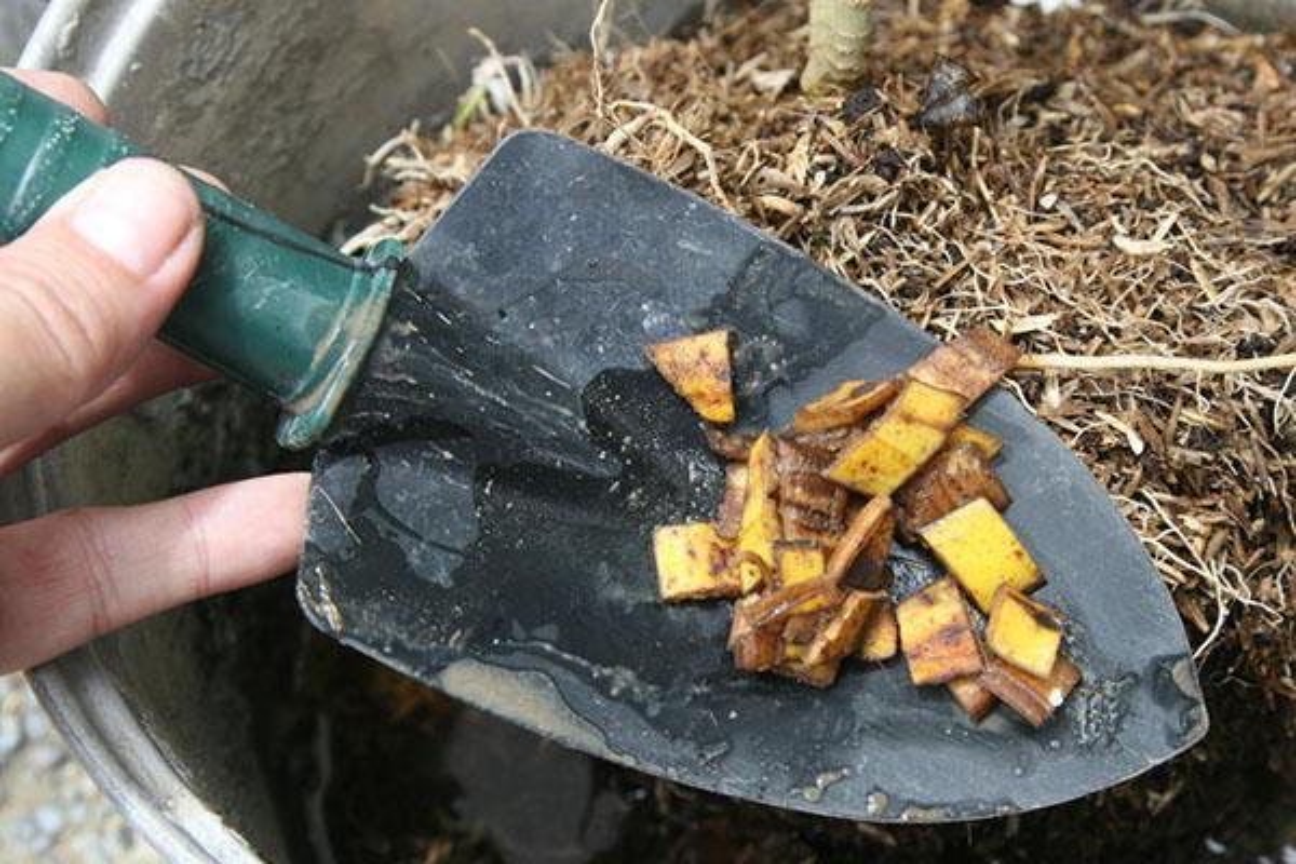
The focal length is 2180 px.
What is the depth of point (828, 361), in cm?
37.1
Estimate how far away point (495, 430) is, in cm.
36.3
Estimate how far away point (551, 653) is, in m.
0.35
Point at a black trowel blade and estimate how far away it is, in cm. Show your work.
Position in the image: (610, 452)
Endpoints: (376, 348), (1154, 763)
Size in the image = sqrt((1154 - 376)^2 + (763 - 348)^2) = 882 px
Real size: about 14.5 cm
Depth = focal length * real size / size in the image = 2180 * 14.5 / 882 = 35.8 cm
